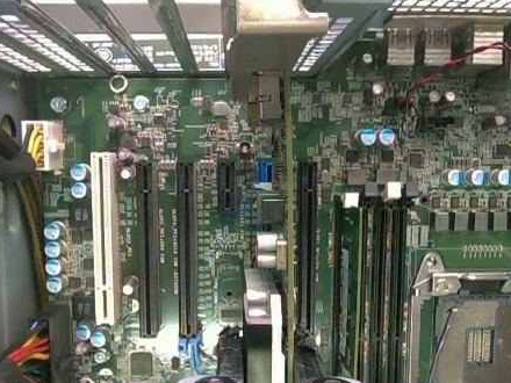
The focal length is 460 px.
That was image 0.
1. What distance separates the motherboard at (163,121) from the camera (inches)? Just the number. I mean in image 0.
9.2
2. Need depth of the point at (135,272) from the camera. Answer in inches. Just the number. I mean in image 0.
9.3
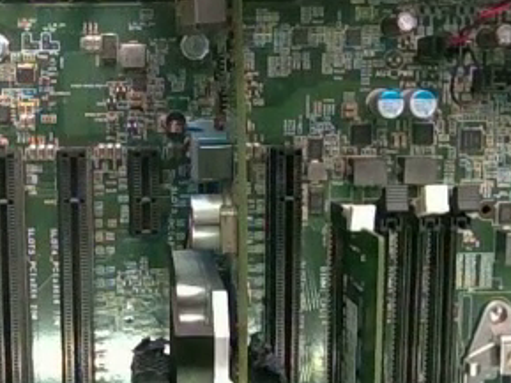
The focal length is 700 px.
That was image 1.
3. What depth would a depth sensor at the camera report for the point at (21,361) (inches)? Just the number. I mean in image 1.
8.1
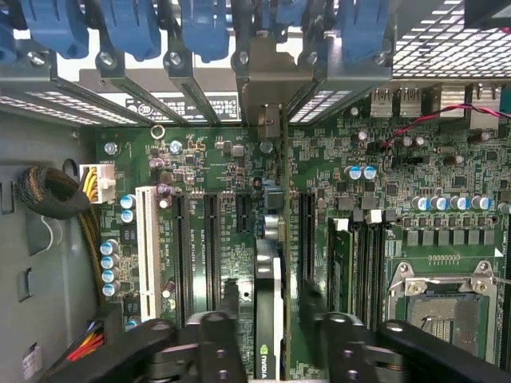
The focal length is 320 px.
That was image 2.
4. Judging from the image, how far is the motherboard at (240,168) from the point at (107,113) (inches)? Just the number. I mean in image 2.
3.3
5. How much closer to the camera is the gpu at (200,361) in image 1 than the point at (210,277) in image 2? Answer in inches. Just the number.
3.0
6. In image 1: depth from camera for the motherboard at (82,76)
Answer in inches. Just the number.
7.8
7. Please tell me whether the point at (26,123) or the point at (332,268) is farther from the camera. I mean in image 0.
point at (332,268)
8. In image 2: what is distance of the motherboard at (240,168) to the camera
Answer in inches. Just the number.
8.1
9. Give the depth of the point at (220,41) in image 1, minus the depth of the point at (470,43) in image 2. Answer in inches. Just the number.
3.2
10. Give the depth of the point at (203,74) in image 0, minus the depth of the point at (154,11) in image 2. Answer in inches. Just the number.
5.7
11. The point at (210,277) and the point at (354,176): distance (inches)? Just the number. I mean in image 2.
4.5
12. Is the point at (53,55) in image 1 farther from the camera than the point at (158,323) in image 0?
No.
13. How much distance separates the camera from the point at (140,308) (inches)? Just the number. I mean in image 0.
9.2
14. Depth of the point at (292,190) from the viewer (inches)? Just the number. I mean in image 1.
8.2
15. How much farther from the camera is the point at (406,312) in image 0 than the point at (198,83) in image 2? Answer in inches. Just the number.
5.4
